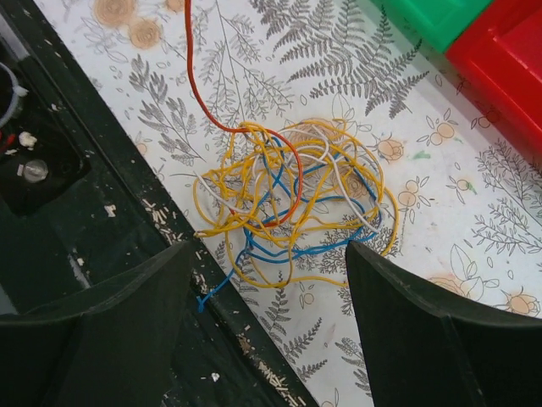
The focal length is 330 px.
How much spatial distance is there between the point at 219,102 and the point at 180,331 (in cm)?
17.9

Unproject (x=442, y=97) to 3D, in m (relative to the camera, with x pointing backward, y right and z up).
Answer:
(-0.253, 0.132, 0.085)

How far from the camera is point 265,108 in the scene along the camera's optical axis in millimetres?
263

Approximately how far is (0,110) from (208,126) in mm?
167

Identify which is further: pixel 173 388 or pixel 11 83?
pixel 11 83

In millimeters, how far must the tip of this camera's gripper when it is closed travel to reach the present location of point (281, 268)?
96

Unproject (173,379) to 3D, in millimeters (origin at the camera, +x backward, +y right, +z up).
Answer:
(-237, -71, -124)

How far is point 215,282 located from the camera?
260 mm

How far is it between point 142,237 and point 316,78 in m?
0.19

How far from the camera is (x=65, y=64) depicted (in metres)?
0.29

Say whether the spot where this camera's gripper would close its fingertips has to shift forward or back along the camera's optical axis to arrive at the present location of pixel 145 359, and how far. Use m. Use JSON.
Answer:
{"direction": "back", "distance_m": 0.052}

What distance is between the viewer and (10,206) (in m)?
0.27

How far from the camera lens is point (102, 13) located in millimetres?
290

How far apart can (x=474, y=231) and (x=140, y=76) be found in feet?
0.94

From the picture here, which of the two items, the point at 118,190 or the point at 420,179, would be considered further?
the point at 118,190

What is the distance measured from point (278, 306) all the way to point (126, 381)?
16.0 cm

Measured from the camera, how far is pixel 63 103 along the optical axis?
0.925ft

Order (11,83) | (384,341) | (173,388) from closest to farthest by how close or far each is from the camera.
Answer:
(384,341)
(173,388)
(11,83)

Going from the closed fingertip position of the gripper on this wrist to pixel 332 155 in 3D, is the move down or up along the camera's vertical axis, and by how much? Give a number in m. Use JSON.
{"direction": "up", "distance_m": 0.058}

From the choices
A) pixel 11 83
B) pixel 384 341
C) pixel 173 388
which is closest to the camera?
pixel 384 341

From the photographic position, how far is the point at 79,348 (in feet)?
0.21

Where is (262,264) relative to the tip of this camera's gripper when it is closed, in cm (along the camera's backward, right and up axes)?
(-9.4, -0.5, -2.3)

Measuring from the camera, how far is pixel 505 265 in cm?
23.0

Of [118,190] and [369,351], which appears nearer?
[369,351]

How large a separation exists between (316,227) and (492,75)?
0.15m

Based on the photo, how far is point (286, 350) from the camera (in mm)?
232

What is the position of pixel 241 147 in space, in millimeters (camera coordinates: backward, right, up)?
(-259, -23, 47)
